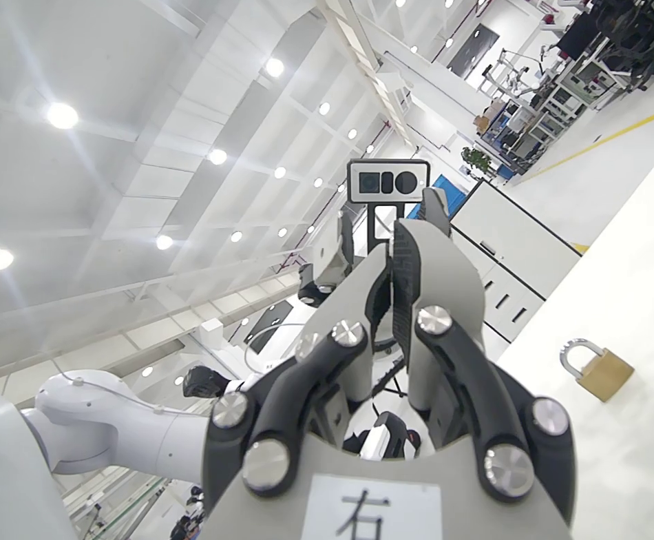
The spot at x=34, y=346 sits 452 cm from the camera.
Along the optical axis, the spot at x=423, y=147 lies beyond the spot at x=220, y=31 by 350 cm.
The distance from the camera to the spot at x=561, y=386 is 35 cm.
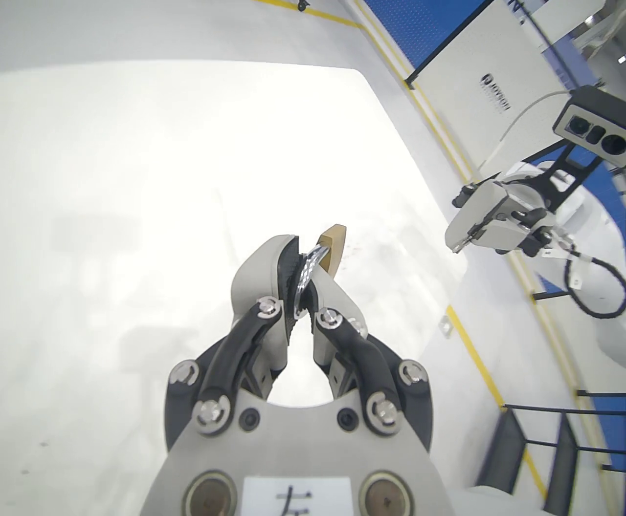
The spot at x=542, y=338 sits 273 cm from the camera.
Along the optical axis, the spot at x=384, y=94 lies beyond the spot at x=403, y=181 by 171 cm.
The distance from the camera to the spot at x=447, y=177 is 252 cm.
